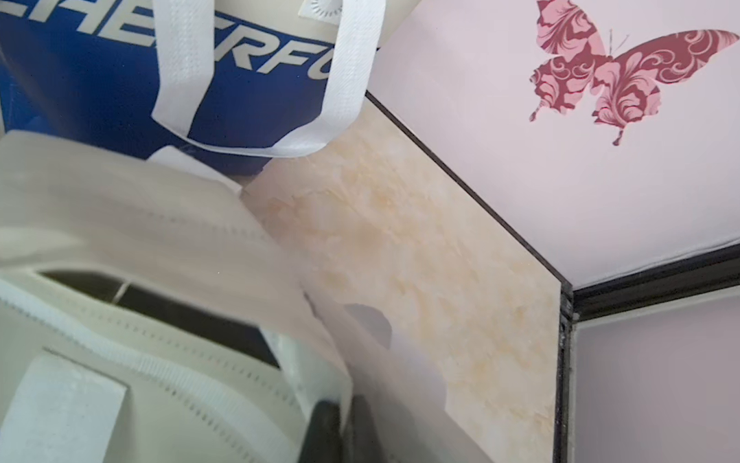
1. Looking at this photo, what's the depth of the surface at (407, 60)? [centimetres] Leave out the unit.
54.0
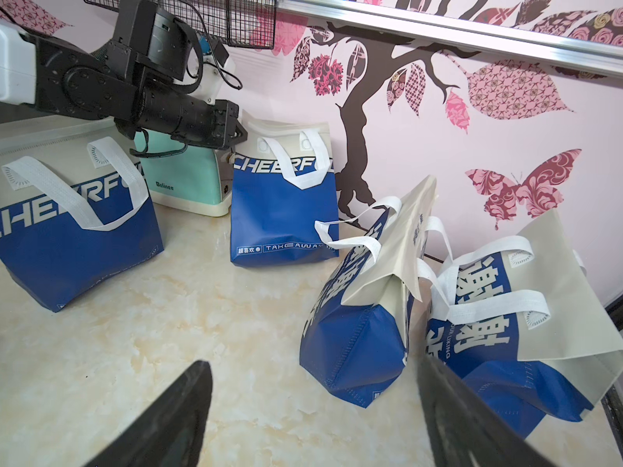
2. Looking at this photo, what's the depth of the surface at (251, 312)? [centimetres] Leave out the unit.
47.4
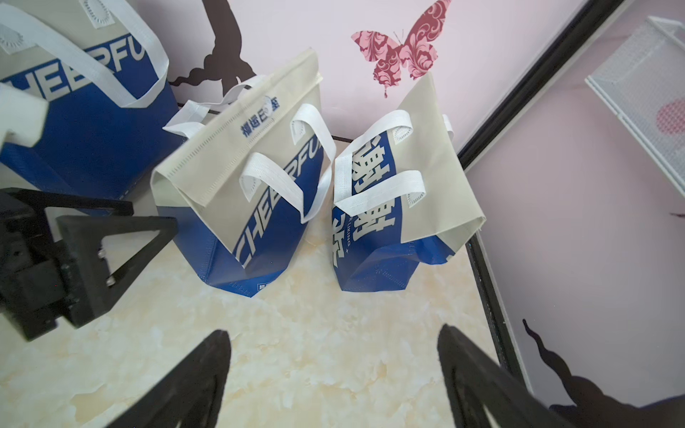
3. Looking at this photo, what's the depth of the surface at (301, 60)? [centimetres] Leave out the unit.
24.4
